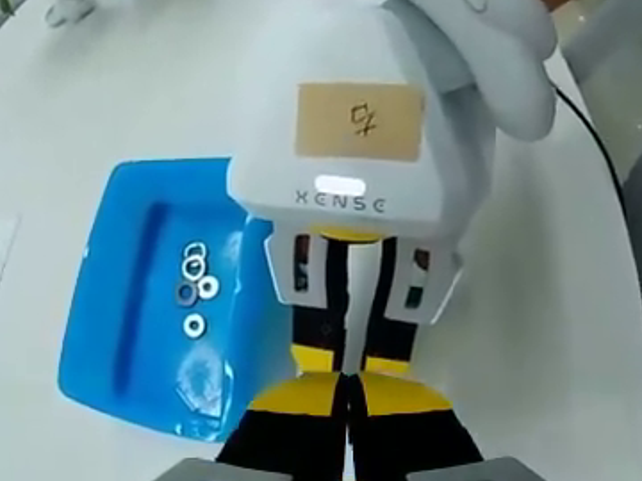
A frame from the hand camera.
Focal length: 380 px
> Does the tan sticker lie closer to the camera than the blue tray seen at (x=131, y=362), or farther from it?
closer
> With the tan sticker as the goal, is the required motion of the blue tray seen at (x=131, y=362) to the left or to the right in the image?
right
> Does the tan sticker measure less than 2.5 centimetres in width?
yes
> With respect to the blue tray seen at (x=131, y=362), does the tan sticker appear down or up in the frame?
up
